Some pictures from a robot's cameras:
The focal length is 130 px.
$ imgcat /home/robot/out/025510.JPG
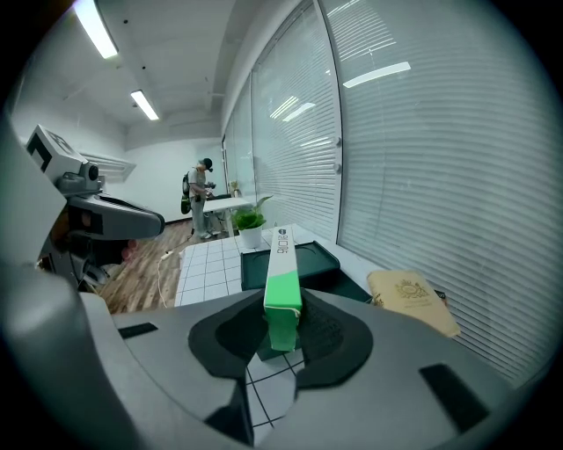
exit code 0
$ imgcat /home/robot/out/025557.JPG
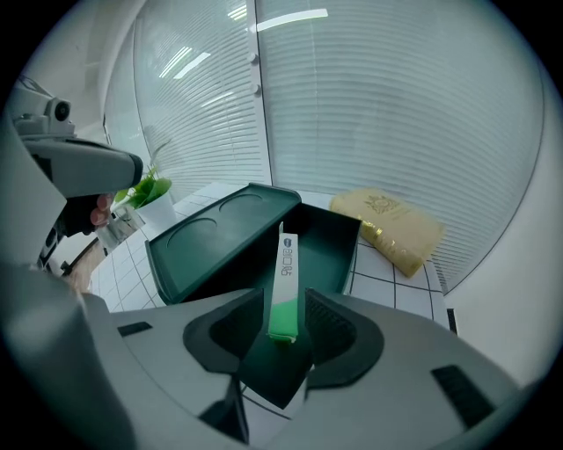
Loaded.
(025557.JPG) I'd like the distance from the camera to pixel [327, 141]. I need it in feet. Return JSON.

{"answer_ft": 1}

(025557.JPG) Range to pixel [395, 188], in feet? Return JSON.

{"answer_ft": 1}

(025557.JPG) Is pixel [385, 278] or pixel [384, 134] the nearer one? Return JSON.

{"answer": "pixel [385, 278]"}

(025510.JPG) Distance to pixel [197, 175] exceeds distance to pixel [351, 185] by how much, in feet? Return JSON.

{"answer_ft": 6}

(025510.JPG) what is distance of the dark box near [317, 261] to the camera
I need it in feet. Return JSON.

{"answer_ft": 1}

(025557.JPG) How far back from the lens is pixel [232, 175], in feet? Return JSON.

{"answer_ft": 2}

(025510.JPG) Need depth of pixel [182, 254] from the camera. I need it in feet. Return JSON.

{"answer_ft": 2}

